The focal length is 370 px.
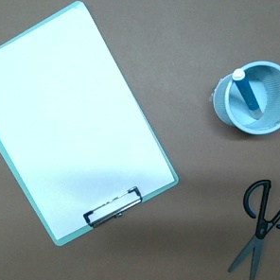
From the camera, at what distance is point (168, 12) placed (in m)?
0.547

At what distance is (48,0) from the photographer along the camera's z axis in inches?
21.74

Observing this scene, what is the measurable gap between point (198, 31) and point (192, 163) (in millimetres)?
194

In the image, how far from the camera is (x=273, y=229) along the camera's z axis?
561 mm

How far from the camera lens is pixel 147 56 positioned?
1.812ft

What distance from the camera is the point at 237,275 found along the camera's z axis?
568mm

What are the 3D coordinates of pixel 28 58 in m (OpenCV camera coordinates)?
(-0.166, -0.121, 0.557)

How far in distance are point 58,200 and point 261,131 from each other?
319mm

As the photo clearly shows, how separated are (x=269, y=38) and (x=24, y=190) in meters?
0.436

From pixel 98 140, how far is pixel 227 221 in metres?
0.235

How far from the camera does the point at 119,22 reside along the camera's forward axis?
0.551 metres

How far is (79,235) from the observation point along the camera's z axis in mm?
569

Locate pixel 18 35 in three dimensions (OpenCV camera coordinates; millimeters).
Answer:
(-180, -154, 556)

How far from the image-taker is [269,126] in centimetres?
47.6

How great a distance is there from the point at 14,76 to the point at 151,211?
29.2cm

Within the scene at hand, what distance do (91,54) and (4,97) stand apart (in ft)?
0.484

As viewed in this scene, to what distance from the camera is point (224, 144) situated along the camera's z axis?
556 mm

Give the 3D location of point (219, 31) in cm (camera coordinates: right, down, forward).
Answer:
(11.6, -15.8, 54.7)
